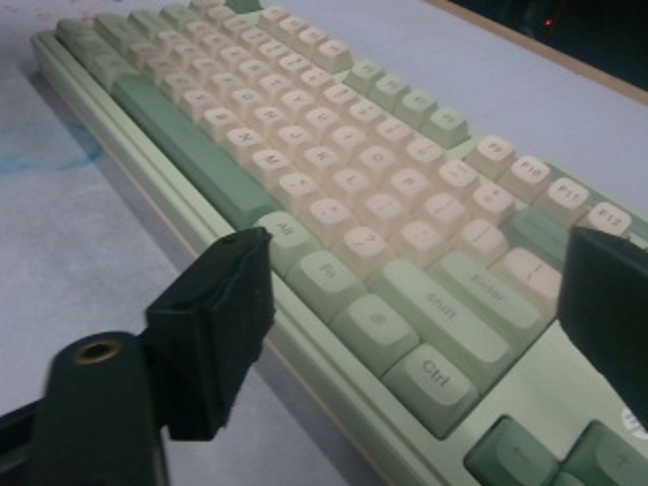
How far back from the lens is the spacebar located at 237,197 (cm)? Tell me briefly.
In camera coordinates, the spacebar located at 237,197 has a depth of 16.0 centimeters.

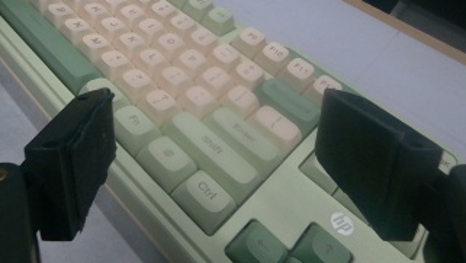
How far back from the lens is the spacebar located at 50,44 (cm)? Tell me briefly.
In camera coordinates, the spacebar located at 50,44 has a depth of 17.2 centimeters.

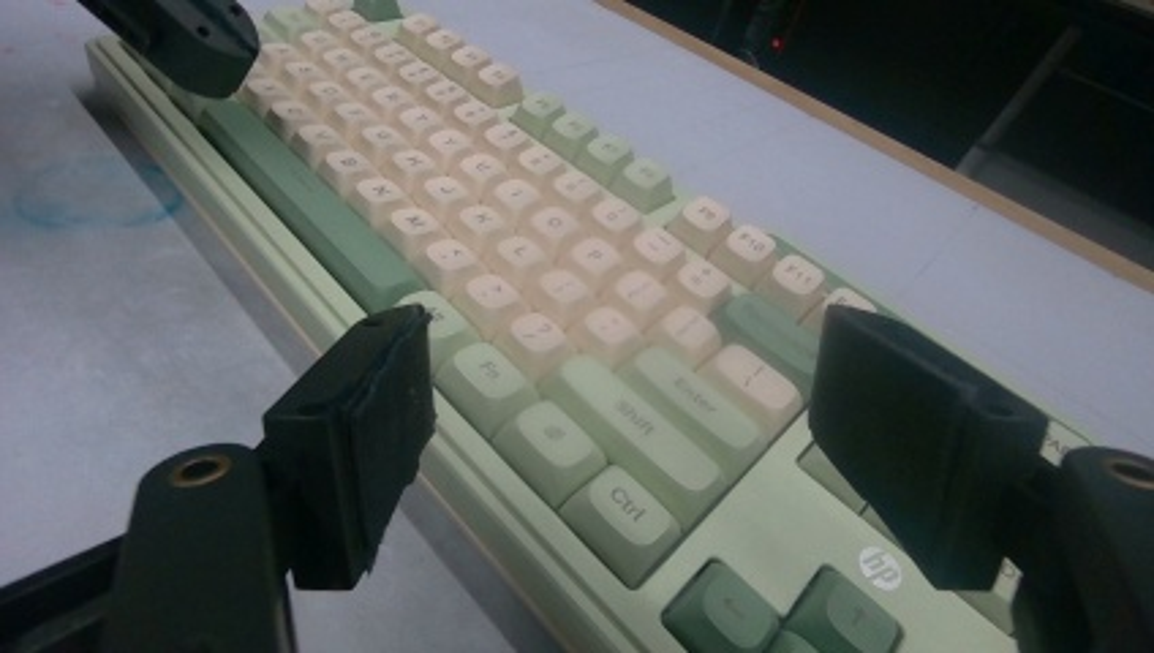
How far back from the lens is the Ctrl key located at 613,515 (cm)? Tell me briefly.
In camera coordinates, the Ctrl key located at 613,515 has a depth of 12.6 centimeters.

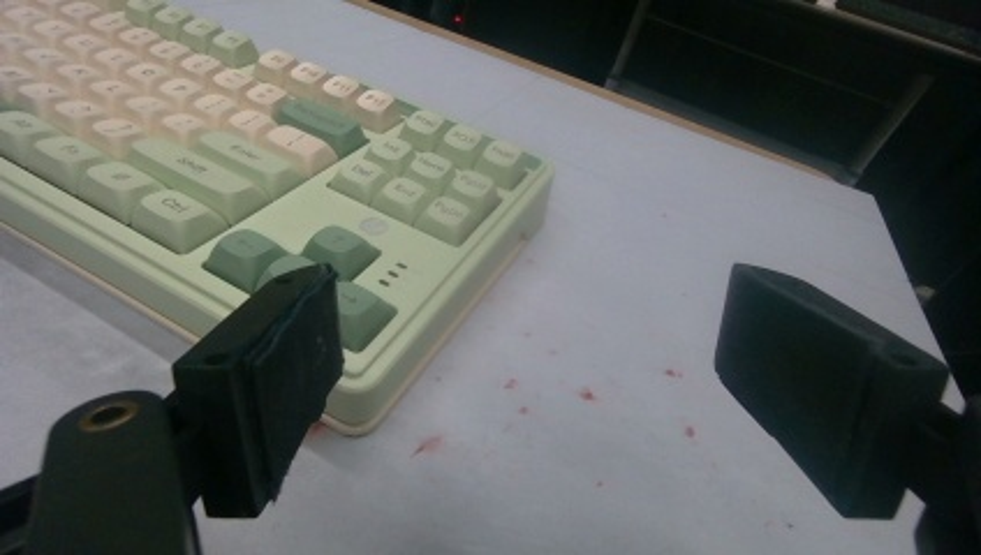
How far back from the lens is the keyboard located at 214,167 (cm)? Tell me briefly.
In camera coordinates, the keyboard located at 214,167 has a depth of 17.4 centimeters.

